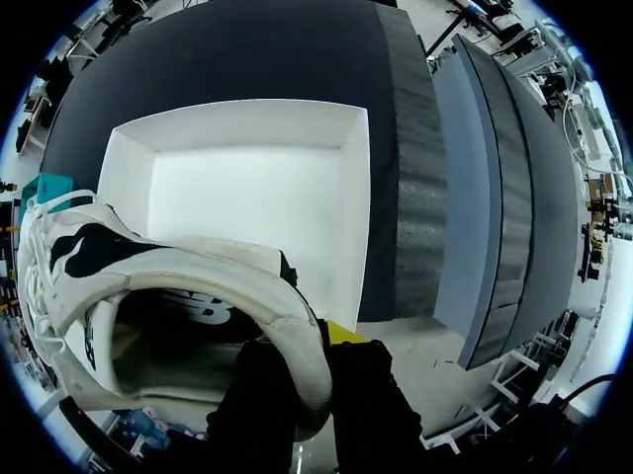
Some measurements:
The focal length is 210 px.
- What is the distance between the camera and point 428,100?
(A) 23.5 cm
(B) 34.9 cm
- B
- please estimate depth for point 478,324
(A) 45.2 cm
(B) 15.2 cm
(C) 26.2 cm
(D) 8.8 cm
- A
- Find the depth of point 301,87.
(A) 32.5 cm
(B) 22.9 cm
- A
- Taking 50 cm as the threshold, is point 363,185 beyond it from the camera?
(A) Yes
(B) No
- B
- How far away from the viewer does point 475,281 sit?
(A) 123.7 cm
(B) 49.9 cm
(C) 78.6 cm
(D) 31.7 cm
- B
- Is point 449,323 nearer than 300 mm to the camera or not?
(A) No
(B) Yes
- A
